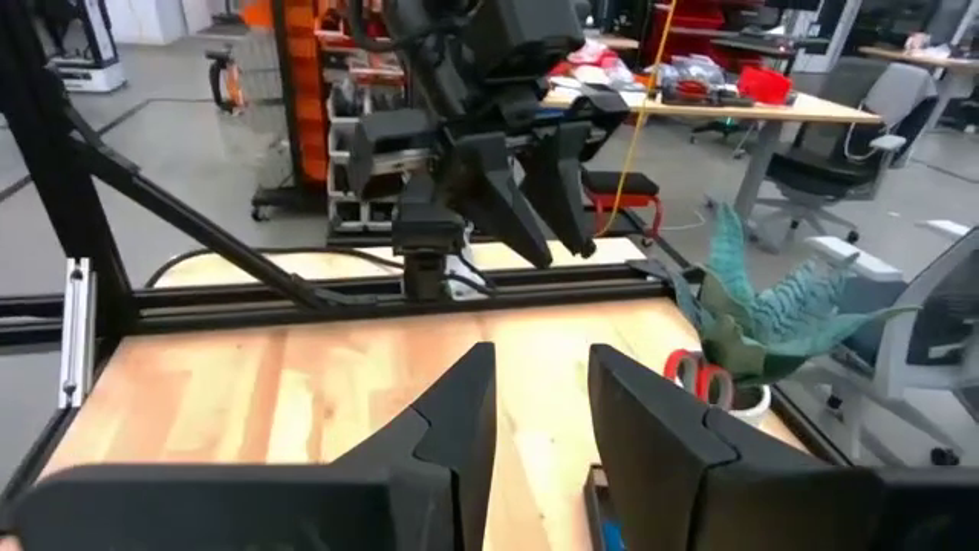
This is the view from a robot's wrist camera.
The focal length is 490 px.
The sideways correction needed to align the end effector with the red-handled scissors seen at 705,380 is 0.158 metres to the right.
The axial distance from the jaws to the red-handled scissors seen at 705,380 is 0.239 metres.
